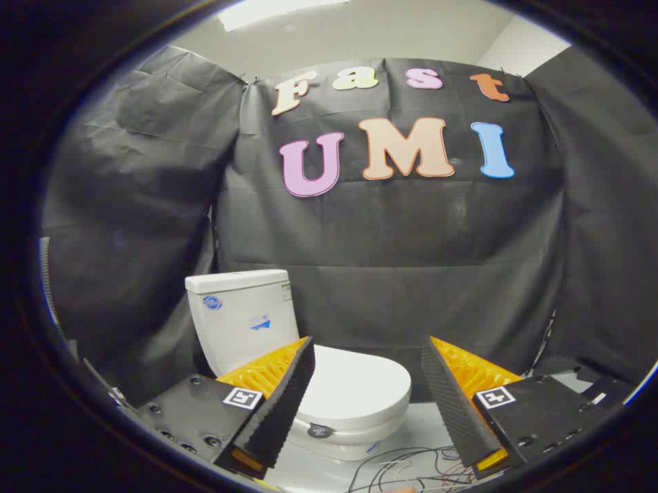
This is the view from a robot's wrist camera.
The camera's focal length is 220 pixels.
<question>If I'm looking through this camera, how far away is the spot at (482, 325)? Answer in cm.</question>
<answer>About 63.7 cm.</answer>
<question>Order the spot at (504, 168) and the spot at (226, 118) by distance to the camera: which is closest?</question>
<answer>The spot at (504, 168).</answer>
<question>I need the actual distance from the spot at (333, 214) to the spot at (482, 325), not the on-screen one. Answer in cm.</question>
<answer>About 75.0 cm.</answer>
